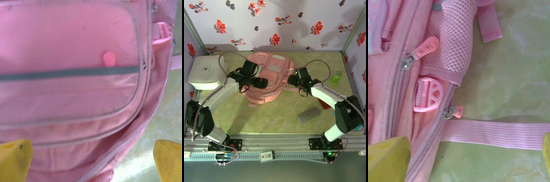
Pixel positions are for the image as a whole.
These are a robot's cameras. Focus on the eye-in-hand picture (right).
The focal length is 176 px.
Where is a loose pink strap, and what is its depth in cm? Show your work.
Position in the image: (502, 134)
Opposite edges: (505, 147), (506, 122)
Span in the image = √((506 − 505)² + (147 − 122)²) = 25 px
True span ≈ 2.6 cm
Distance = focal length × true span / span in the image = 176 × 2.6 / 25 = 18.3 cm
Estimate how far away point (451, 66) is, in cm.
16.3
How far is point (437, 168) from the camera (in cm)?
21.3
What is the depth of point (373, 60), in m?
0.184
